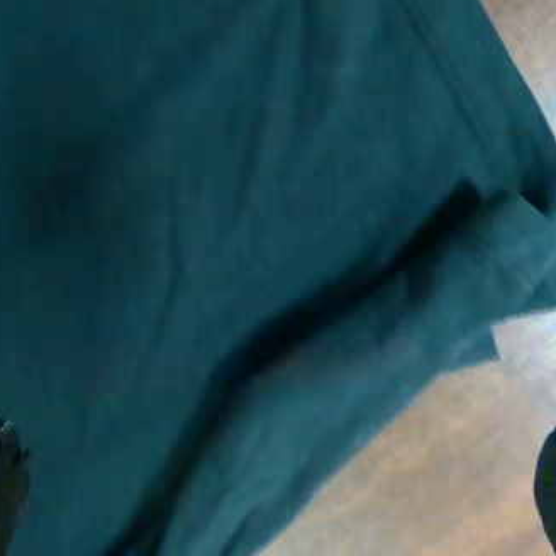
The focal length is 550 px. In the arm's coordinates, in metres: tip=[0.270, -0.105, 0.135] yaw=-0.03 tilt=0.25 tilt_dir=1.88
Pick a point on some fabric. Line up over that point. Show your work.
Fabric: pixel (160, 197)
Going straight down, the gripper lands at: (311, 268)
Error right in the image ≈ -0.065 m
Error up in the image ≈ 0.029 m
Image right, in the arm's axes = (cos(yaw), sin(yaw)) = (cos(-0.03), sin(-0.03)) = (1.000, -0.030)
Image up, in the arm's axes = (-sin(yaw), cos(yaw)) = (0.030, 1.000)
Move = error right × image right + error up × image up = -0.065 × (1.000, -0.030) + 0.029 × (0.030, 1.000) = (-0.064, 0.031) m
Target = tip + move = (0.270, -0.105) + (-0.064, 0.031) = (0.206, -0.074) m
Length of the move = √((-0.064)² + 0.031²) = 0.071 m
Lined up before moving (within 0.02 m)? 0.071 ≥ 0.02, so no
